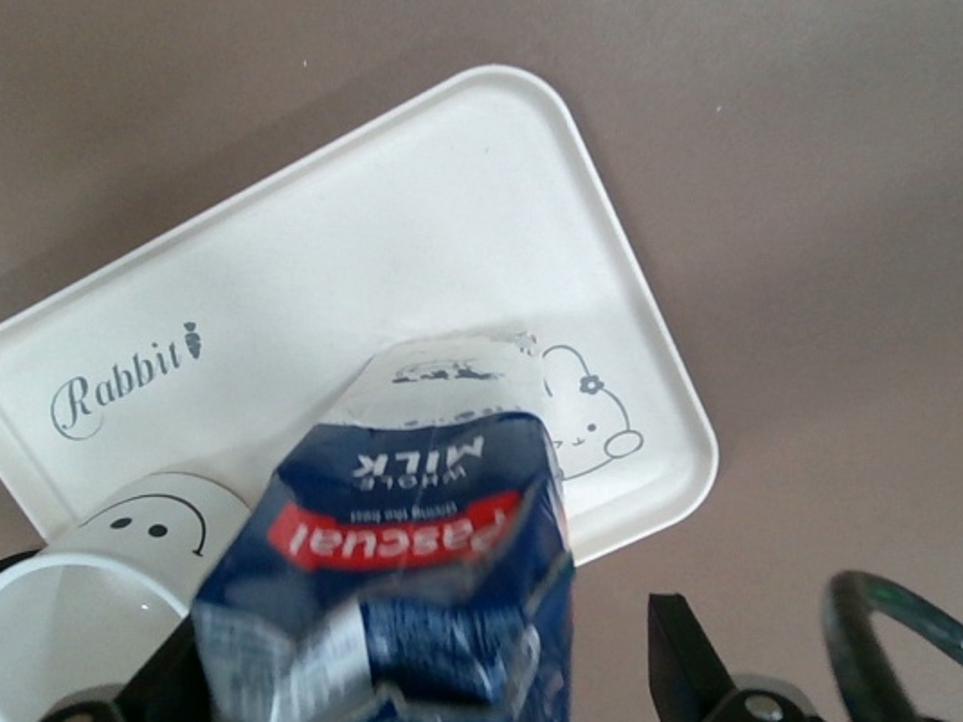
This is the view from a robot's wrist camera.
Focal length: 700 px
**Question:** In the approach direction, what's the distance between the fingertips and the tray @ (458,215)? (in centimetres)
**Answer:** 14.6 cm

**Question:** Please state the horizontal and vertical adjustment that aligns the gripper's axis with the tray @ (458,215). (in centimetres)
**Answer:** left by 0.1 cm, up by 10.3 cm

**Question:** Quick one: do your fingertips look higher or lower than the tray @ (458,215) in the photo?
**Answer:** lower

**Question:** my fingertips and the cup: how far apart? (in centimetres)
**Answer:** 21.1 cm

